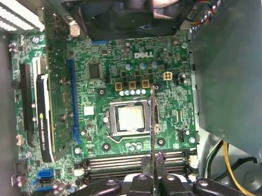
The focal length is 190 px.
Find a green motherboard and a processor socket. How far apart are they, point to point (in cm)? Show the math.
Green motherboard: at (98, 69), depth ~ 25.6 cm
Processor socket: at (127, 118), depth ~ 25.2 cm
Gap across the image ~ 7.7 cm
Depth gap = 25.6 - 25.2 = 0.4 cm
Straight-line distance = sqrt(gap across the image**2 + depth gap**2) = sqrt(7.7**2 + 0.4**2) = 7.7 cm
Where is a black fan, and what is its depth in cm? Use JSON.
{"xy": [131, 8], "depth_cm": 14.6}
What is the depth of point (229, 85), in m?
0.175
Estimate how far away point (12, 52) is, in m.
0.254
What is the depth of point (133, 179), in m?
0.111
